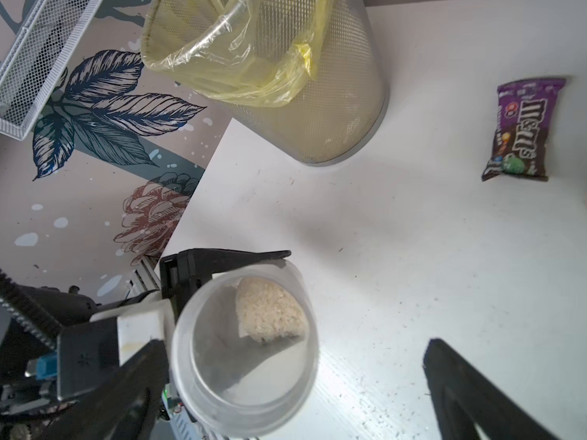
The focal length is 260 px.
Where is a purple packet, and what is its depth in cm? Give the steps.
Location: (528, 97)
Endpoints: (515, 176), (532, 78)
Apparent size = sqrt((532 - 515)^2 + (176 - 78)^2) = 99 px
Physical size ≈ 11.8 cm
Depth = focal length * physical size / apparent size = 260 * 11.8 / 99 = 31.0 cm
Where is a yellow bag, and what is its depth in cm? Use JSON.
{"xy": [233, 35], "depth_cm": 21.7}
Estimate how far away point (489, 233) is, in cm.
30.6
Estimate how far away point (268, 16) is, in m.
0.223
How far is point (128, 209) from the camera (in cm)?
65.6
